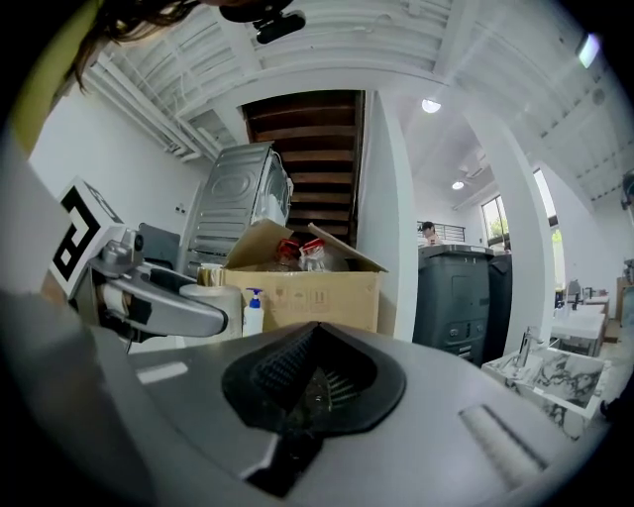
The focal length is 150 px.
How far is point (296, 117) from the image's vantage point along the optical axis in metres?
1.254

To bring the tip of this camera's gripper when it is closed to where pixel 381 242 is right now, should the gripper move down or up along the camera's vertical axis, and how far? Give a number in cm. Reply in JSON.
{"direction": "up", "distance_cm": 11.2}

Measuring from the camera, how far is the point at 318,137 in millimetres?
1377

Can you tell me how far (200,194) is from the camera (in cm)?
214.7

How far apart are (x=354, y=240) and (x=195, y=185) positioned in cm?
288.9

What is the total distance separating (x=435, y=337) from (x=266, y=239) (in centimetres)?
102.6

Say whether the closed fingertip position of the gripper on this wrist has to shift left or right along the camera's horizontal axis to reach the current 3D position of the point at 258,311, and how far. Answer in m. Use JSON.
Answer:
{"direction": "left", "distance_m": 0.167}

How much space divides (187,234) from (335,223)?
243.6cm

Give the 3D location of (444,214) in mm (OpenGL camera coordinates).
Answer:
(5100, 1508, -5032)

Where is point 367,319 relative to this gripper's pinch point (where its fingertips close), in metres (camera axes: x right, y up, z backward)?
(0.143, -0.144, -0.294)

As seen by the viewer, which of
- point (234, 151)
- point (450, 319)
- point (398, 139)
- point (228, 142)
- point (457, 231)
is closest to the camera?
point (450, 319)

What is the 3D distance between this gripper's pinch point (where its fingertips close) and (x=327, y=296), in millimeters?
318

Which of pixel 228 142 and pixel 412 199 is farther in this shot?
pixel 228 142

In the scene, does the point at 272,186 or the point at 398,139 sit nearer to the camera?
the point at 398,139

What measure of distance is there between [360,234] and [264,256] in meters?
1.595

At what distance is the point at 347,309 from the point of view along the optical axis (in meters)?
0.407

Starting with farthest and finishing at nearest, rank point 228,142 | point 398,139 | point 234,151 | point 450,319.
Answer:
point 228,142 → point 234,151 → point 398,139 → point 450,319

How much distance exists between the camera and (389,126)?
76.3 cm

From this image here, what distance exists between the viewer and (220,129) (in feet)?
4.938

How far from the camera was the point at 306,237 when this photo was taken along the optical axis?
242.4 cm

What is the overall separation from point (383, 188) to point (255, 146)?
0.961 m

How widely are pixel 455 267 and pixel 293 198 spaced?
1908mm

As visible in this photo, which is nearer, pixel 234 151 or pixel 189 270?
pixel 189 270

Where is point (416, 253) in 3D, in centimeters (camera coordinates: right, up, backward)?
(44.5, -0.9, -62.2)

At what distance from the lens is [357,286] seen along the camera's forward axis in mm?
403

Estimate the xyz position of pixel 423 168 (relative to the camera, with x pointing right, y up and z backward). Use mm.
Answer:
(3315, 2640, -3890)

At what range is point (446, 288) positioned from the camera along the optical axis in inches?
26.37
